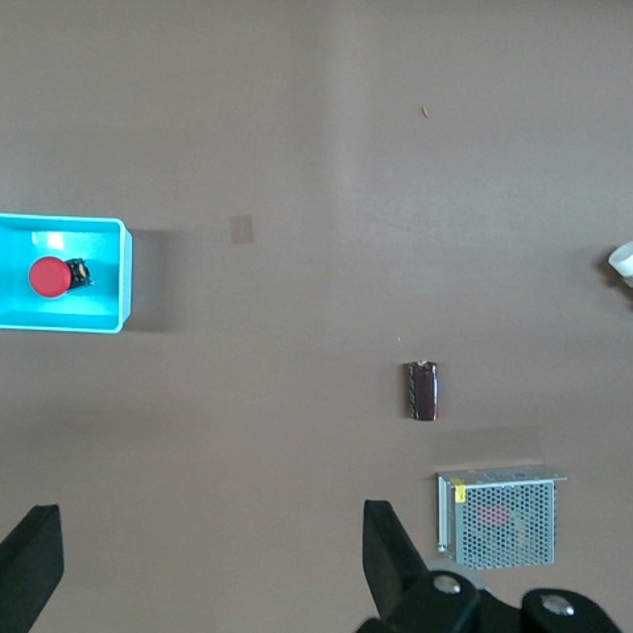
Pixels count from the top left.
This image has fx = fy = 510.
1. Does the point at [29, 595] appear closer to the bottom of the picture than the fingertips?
yep
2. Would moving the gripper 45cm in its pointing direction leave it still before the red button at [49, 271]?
nope
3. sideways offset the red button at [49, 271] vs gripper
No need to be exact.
left by 17cm
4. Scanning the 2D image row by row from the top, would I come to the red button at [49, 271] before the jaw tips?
yep
